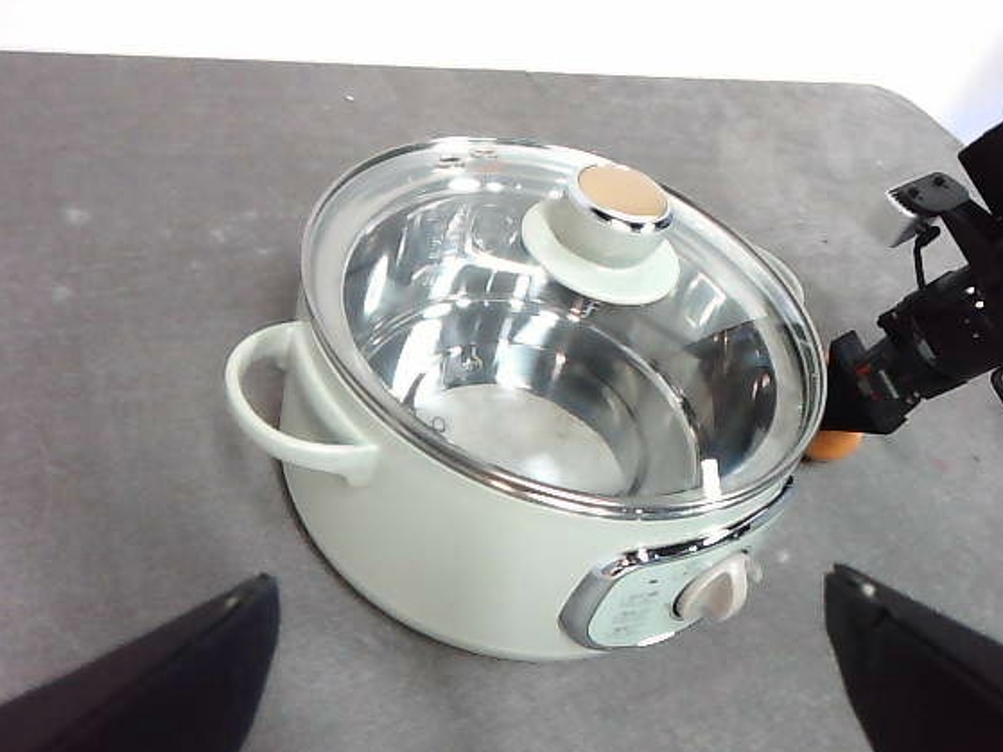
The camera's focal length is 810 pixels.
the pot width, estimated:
21.6cm.
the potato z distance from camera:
53.3cm.
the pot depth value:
30.1cm.
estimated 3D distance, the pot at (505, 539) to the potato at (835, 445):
30.9cm.
